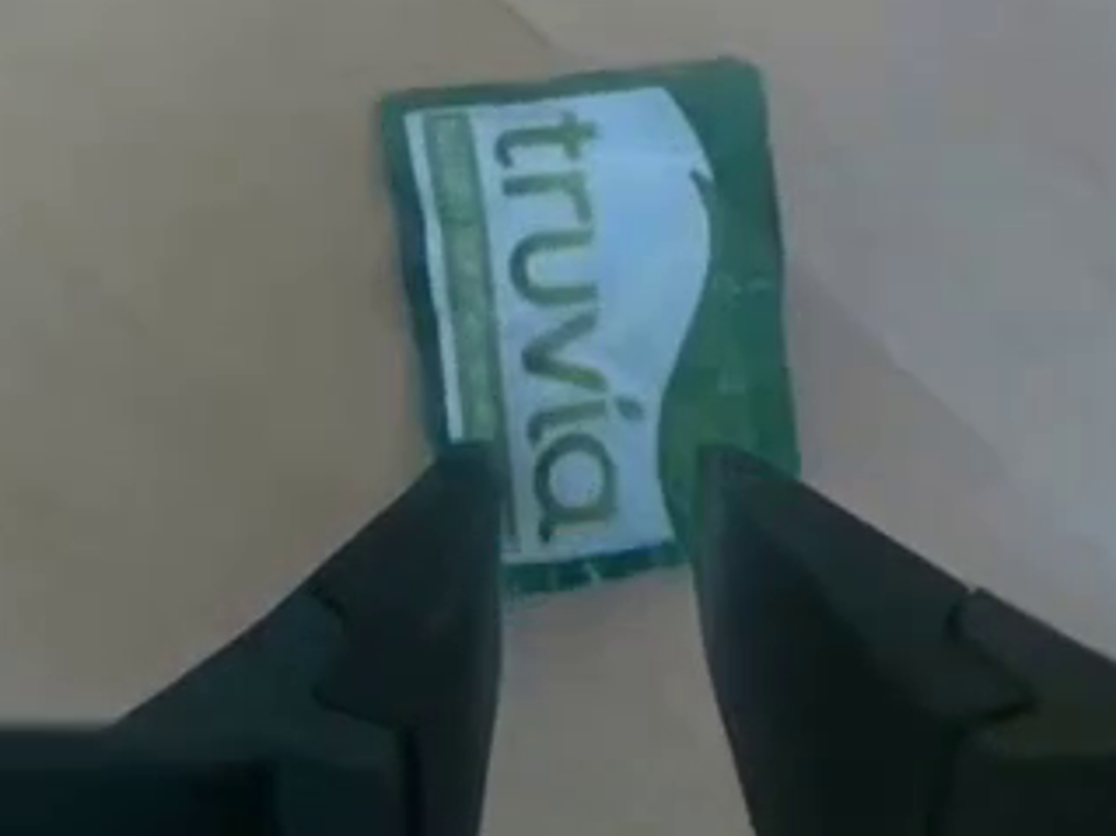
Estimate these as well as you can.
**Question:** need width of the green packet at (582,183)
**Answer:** around 3.5 cm

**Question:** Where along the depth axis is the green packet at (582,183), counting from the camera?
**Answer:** around 10.7 cm

